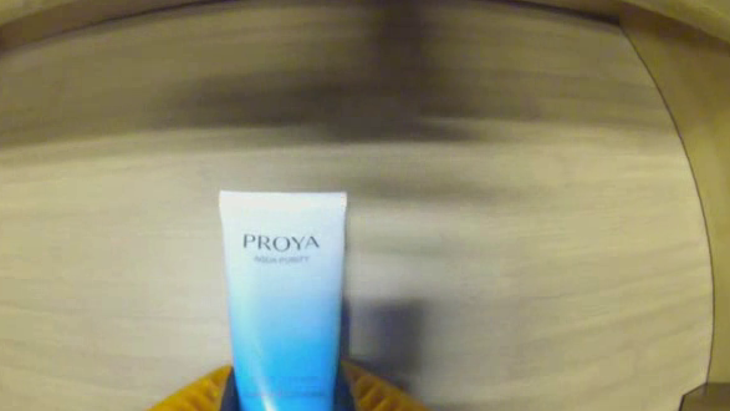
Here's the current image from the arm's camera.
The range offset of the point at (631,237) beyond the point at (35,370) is 5.4 centimetres.
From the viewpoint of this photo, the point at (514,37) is 23.2 centimetres away.
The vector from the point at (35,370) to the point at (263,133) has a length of 18.9 centimetres.
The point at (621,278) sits 17.9 centimetres from the camera.
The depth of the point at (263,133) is 19.2 centimetres.
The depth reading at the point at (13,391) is 12.6 centimetres.
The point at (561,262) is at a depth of 17.9 centimetres.
